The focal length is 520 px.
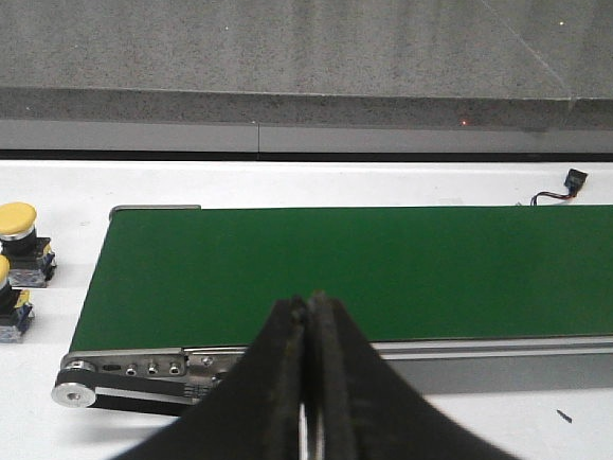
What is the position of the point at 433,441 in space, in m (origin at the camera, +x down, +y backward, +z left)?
(0.024, -0.062, -0.015)

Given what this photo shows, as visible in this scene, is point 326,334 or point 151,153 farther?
point 151,153

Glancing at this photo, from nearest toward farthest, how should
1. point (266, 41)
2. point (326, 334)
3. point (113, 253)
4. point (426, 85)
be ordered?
1. point (326, 334)
2. point (113, 253)
3. point (426, 85)
4. point (266, 41)

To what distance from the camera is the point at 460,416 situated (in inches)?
16.31

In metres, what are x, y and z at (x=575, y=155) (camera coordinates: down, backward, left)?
(-0.098, -0.689, -0.353)

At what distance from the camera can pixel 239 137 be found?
634 mm

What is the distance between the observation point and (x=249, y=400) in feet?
0.24

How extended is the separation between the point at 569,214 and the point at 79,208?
0.49 m

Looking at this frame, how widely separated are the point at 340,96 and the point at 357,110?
1.11 inches

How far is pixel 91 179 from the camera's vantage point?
0.60 meters

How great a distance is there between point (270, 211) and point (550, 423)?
0.931 feet

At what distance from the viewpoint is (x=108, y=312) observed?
380 mm

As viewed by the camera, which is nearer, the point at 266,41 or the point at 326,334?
the point at 326,334

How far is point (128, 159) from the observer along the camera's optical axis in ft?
2.09

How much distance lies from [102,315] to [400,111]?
1.318 feet

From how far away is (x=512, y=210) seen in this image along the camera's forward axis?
49.2 centimetres

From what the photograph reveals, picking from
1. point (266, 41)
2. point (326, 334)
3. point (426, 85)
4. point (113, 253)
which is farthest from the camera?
point (266, 41)

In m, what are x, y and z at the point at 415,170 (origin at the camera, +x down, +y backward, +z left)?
(-0.075, -0.655, -0.137)

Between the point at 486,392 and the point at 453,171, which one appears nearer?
the point at 486,392

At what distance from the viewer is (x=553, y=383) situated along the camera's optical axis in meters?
0.44

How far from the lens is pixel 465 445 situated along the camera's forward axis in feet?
0.20

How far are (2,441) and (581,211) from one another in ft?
1.69

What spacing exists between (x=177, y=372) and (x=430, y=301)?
193 mm
